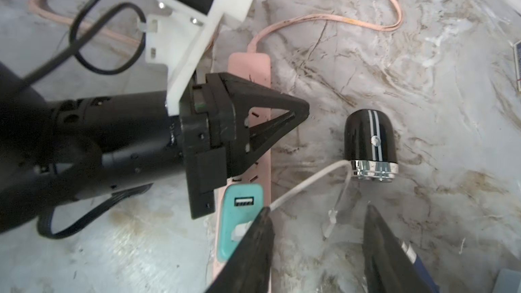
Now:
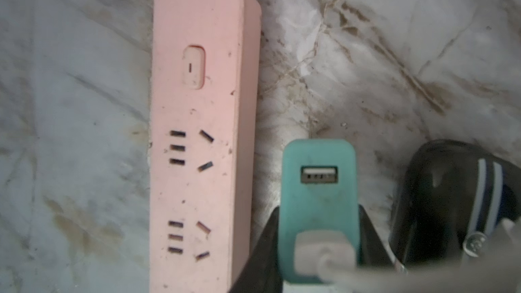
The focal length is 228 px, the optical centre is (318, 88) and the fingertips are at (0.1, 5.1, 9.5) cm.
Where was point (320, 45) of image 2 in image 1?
[297, 83]
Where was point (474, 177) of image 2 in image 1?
[367, 115]
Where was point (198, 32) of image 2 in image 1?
[250, 71]
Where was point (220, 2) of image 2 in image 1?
[259, 60]
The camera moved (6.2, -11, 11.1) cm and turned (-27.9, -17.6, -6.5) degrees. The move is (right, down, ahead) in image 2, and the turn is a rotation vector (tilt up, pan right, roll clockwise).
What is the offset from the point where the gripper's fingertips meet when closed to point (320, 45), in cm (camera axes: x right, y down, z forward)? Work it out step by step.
In image 1: (297, 83)
Lens distortion: small
Without the rotation = (297, 83) rotated by (27.9, 17.6, 6.5) degrees = (380, -40)
Parallax in y = -40 - 45 = -85 px
Pixels from centre = -40 - 88 = -128 px
Depth = (focal length × move down - pixels from centre × move ahead) / parallax = (228 × (-11) - (-128) × 11.1) / (-85) = (-2508 - (-1420.8)) / (-85) = -1087.2 / (-85) = 12.8 cm
Right of the camera ≈ 0.1 cm
Down from the camera ≈ -2.2 cm
From the fingertips = (right, down, depth) - fingertips = (0.1, -2.2, 12.8) - (0.1, 5.1, 9.5) = (0.0, -7.3, 3.3) cm
If I closed now, would that point be between the fingertips? no
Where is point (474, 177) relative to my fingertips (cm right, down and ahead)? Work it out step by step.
In image 1: (367, 115)
Lens distortion: small
Without the rotation = (367, 115) rotated by (27.9, 17.6, 6.5) degrees = (458, 6)
Parallax in y = 6 - 177 = -171 px
Pixels from centre = 6 - 88 = -82 px
Depth = (focal length × move down - pixels from centre × move ahead) / parallax = (228 × (-11) - (-82) × 11.1) / (-171) = (-2508 - (-910.2)) / (-171) = -1597.8 / (-171) = 9.3 cm
Right of the camera ≈ 6.4 cm
Down from the camera ≈ 3.4 cm
From the fingertips = (right, down, depth) - fingertips = (6.4, 3.4, 9.3) - (0.1, 5.1, 9.5) = (6.3, -1.7, -0.2) cm
If I closed now, would that point be between the fingertips? no
